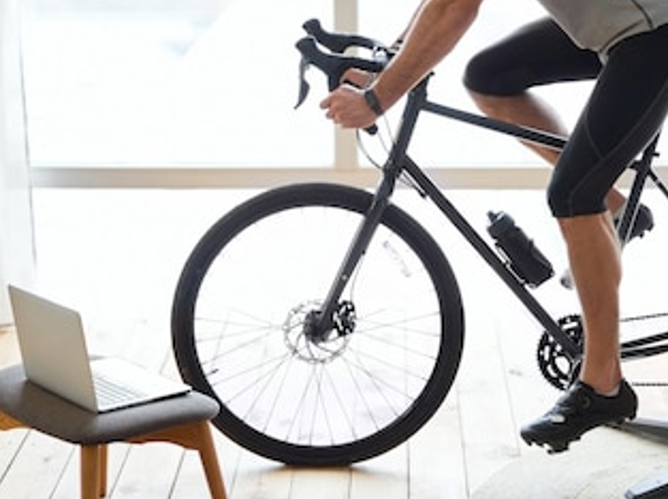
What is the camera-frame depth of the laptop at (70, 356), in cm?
319.5
